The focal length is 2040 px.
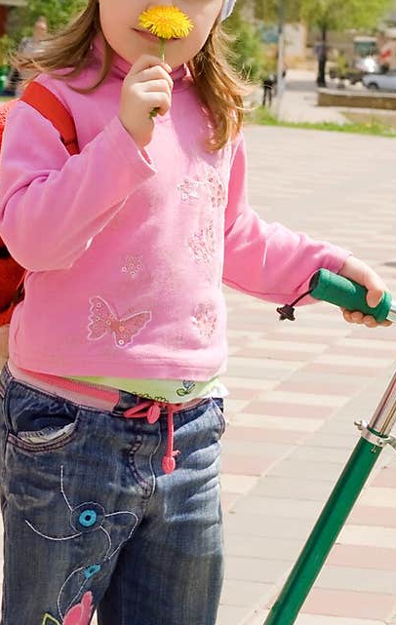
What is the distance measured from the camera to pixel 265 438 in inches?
285

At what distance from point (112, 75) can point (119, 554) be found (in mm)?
738

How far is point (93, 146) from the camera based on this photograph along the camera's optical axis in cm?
283

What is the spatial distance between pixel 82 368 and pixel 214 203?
0.34 m

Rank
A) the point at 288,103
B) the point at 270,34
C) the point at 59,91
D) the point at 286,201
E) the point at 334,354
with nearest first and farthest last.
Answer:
the point at 59,91
the point at 334,354
the point at 286,201
the point at 288,103
the point at 270,34

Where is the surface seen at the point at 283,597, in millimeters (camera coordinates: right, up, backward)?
(142, -472, -3360)

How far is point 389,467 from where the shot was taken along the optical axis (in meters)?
6.94

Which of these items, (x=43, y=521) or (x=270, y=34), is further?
(x=270, y=34)

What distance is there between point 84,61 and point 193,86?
0.62ft

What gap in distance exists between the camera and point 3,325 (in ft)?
10.4

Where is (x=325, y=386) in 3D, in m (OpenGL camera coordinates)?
(0.52, -0.30, -8.33)

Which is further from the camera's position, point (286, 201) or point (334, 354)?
point (286, 201)

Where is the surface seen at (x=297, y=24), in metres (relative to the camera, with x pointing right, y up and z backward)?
(2.66, 7.72, -55.17)

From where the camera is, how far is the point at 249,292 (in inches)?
135

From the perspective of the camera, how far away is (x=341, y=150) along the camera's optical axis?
24329 millimetres

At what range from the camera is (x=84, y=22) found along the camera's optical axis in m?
3.07

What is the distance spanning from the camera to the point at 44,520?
3043mm

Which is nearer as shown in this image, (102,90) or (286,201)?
(102,90)

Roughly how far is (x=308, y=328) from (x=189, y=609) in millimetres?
6849

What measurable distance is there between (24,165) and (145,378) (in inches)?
14.3

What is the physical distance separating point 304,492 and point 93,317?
3.45 metres

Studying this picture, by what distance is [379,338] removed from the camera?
9748 mm

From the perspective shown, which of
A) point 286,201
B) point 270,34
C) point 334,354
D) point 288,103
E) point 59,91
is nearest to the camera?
point 59,91
